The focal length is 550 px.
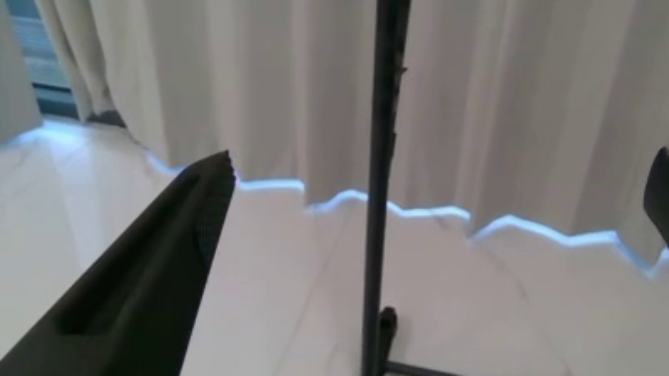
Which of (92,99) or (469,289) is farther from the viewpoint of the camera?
(92,99)

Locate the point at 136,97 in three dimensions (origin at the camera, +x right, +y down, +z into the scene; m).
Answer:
(-0.512, -0.236, 1.482)

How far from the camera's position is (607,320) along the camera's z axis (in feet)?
3.528

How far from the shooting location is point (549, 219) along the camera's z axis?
4.247 ft

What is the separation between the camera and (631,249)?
4.061 feet

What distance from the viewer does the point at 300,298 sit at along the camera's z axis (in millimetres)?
1131

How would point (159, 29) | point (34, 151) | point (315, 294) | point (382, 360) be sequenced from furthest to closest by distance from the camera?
point (34, 151), point (159, 29), point (315, 294), point (382, 360)

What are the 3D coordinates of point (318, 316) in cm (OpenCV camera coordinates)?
(-2.7, 25.8, 109.3)

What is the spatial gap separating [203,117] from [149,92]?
14.1cm

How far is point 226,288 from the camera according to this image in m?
1.155

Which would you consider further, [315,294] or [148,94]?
[148,94]

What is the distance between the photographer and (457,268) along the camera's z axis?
1207 mm

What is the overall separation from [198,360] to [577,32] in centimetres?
97.2

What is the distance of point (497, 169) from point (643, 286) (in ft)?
1.383

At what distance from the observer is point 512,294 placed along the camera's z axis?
1137 mm

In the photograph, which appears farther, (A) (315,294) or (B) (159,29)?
(B) (159,29)

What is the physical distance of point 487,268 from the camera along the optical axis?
3.956ft

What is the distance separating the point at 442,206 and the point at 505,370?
0.481 m

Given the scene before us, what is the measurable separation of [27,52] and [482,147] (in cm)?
127.1

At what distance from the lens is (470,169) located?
125.2cm

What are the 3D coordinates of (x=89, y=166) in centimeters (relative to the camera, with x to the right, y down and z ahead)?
(-63.8, -5.7, 150.6)

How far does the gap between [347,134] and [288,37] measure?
26.4 cm

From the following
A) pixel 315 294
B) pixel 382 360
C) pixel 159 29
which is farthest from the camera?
pixel 159 29
